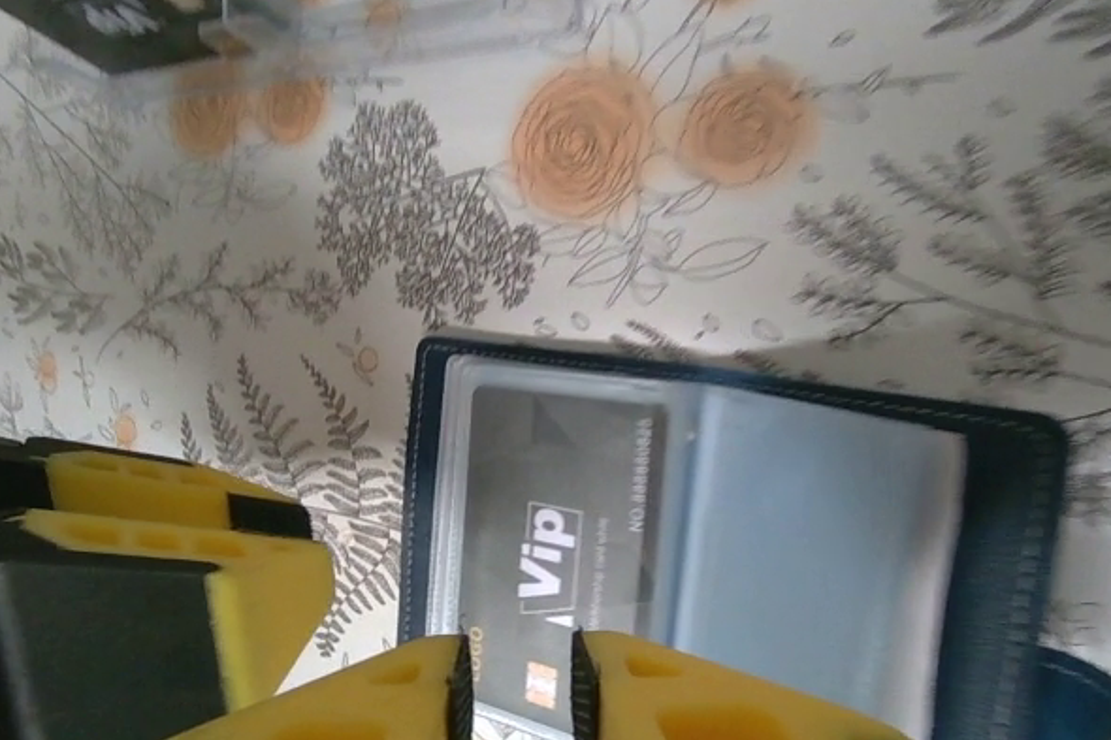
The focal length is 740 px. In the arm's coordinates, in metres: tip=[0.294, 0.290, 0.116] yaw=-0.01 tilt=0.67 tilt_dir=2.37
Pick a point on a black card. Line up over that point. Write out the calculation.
Black card: at (556, 541)
Going straight down, the gripper lands at: (709, 536)
Gap right in the picture ~ -0.040 m
Gap up in the picture ~ -0.004 m
Picture right, in the arm's axes = (cos(yaw), sin(yaw)) = (cos(-0.01), sin(-0.01)) = (1.000, -0.010)
Picture up, in the arm's axes = (-sin(yaw), cos(yaw)) = (0.010, 1.000)
Move = gap right * picture right + gap up * picture up = -0.040 * (1.000, -0.010) + (-0.004) * (0.010, 1.000) = (-0.040, -0.004) m
New position = tip + move = (0.294, 0.290) + (-0.040, -0.004) = (0.254, 0.286) m
Length of the move = sqrt((-0.040)**2 + (-0.004)**2) = 0.040 m
Lined up already (within 0.02 m)? 0.040 >= 0.02, so no
